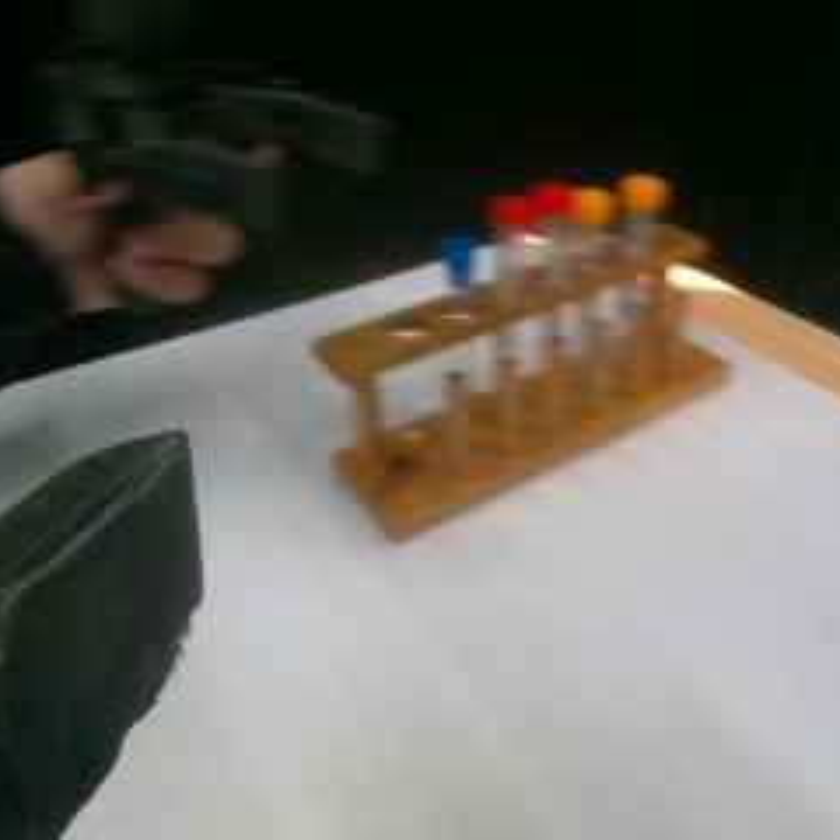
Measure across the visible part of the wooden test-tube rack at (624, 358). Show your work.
True size ≈ 9.7 cm
Edges: (496, 285), (555, 461)
Apparent size = √((555 - 496)² + (461 - 285)²) = 186 px
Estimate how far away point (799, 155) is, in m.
1.387
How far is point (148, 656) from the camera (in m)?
0.079
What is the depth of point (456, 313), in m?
0.388
